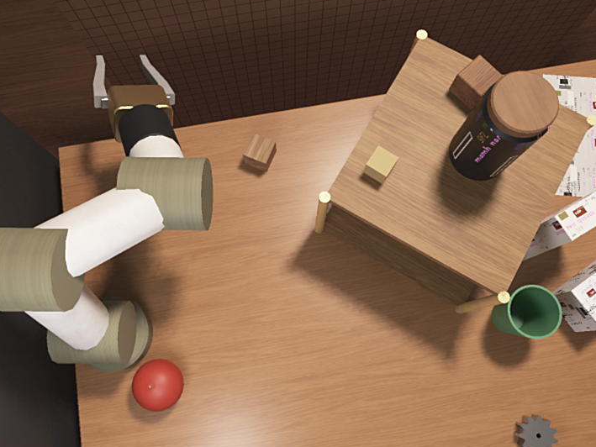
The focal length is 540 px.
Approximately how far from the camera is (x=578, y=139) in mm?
700

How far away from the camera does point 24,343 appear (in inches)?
28.43

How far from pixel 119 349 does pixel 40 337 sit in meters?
0.167

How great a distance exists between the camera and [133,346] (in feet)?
2.435

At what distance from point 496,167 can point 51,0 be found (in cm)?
175.1

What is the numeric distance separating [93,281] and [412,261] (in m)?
0.492

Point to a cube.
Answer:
(474,81)

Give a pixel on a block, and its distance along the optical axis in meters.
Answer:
(260,152), 0.842 meters

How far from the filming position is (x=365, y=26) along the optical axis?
1.297m

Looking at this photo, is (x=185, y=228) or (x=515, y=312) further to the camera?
(x=515, y=312)

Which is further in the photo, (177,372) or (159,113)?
(177,372)

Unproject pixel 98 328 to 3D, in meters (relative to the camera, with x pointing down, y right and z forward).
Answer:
(0.128, -0.243, 0.655)

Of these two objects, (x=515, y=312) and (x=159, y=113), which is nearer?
(x=159, y=113)

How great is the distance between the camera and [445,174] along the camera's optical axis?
0.688m

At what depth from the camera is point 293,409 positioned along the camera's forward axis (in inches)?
31.10

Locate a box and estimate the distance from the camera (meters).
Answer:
(576, 219), 0.673 meters

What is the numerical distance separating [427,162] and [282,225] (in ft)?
0.859

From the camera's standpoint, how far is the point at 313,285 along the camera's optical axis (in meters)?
0.833

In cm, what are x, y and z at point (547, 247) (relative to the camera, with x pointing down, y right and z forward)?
(3.2, 33.2, 72.7)

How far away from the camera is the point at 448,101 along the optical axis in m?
0.712
